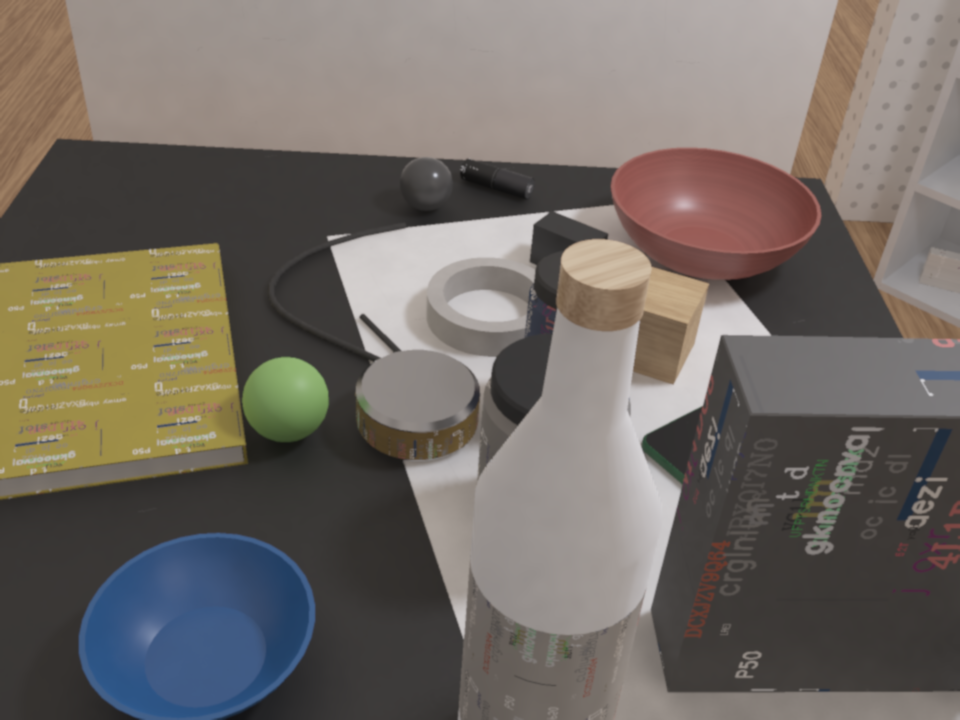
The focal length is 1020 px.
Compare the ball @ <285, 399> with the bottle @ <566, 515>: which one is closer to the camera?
The bottle
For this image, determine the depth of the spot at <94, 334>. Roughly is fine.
29 inches
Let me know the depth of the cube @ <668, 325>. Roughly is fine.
29 inches
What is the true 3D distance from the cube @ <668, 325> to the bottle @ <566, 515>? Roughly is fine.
15 inches
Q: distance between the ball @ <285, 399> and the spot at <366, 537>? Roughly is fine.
4 inches
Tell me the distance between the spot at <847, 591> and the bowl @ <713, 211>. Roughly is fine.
20 inches
